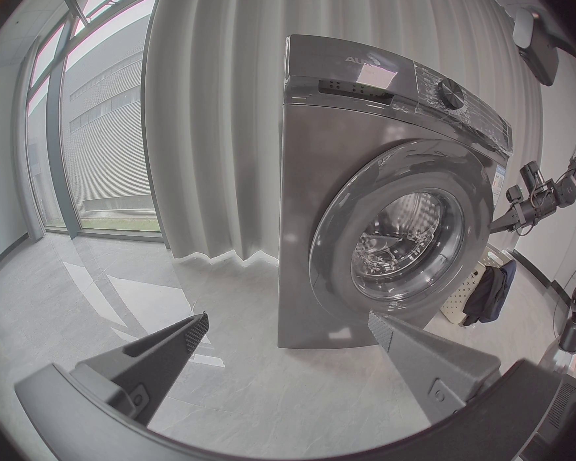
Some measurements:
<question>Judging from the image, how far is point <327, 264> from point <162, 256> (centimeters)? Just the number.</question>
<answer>114.7</answer>
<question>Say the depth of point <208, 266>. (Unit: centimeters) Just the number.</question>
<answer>95.9</answer>
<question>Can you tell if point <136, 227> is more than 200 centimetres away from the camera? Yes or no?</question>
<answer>No</answer>
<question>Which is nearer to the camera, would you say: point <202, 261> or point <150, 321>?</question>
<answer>point <150, 321></answer>
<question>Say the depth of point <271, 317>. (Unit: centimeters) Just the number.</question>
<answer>68.8</answer>
